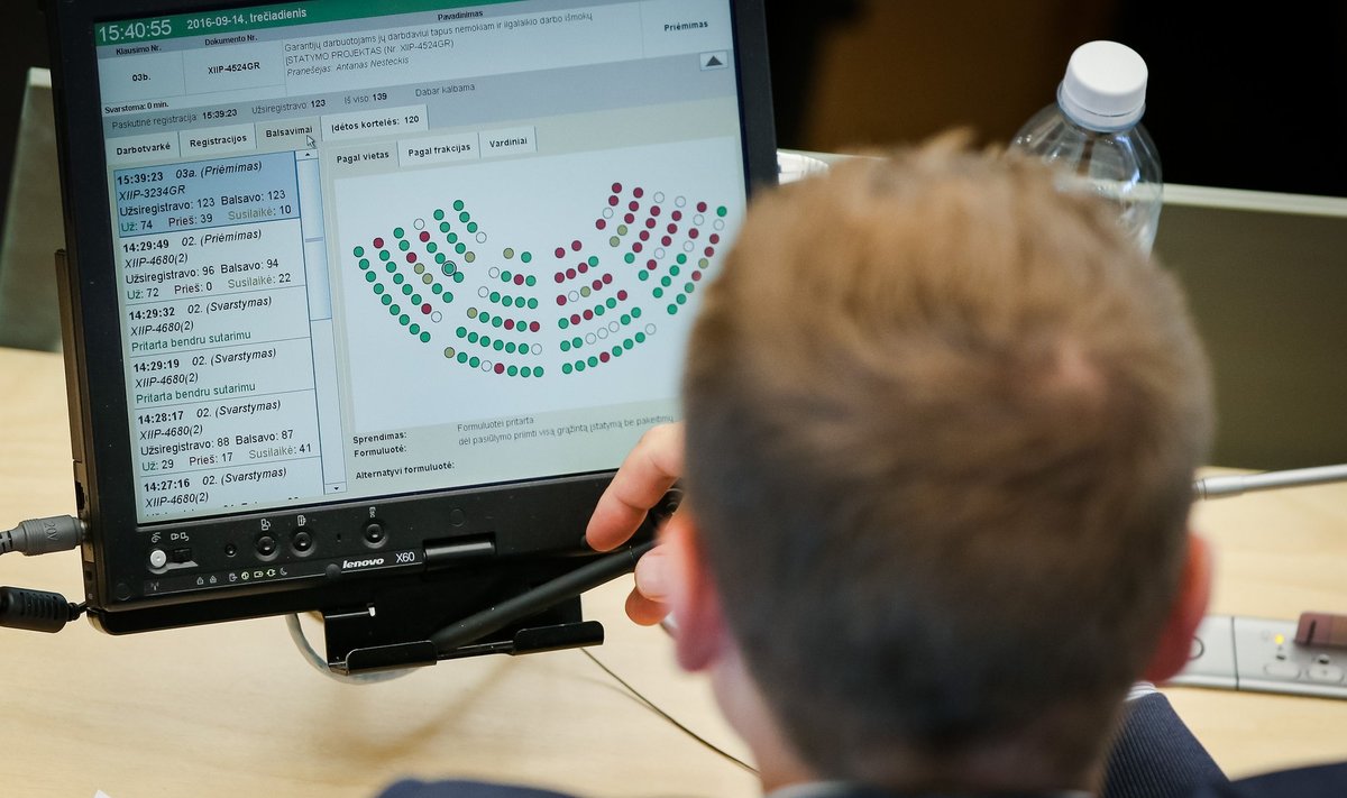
**How broad is the white bottle cap located at [1103, 86]? Round it. Answer in a sentence.**
That'd be about 3 cm.

**Measure the width of the plastic water bottle located at [1102, 134] from the image. Round it. Answer in a sentence.**
It's about 5 cm across.

